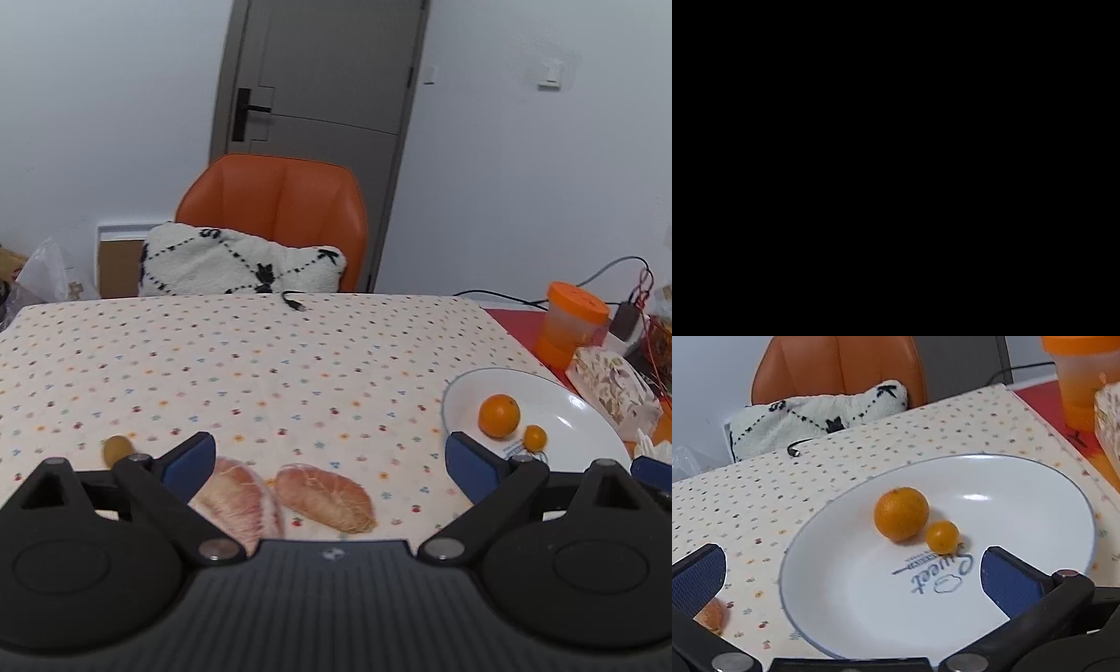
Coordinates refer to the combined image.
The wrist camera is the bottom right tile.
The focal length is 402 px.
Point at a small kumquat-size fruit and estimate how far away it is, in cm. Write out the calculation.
Pixel: (943, 536)
Opposite edges: (942, 519), (942, 555)
Apparent size = 555 - 519 = 36 px
Physical size: about 2.5 cm
Distance from the camera = focal length * physical size / apparent size = 402 * 2.5 / 36 = 27.9 cm
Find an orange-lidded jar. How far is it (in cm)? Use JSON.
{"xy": [1086, 366], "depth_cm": 33.5}
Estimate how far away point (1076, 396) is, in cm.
36.1
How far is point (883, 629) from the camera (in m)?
0.226
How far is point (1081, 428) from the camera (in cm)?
37.0
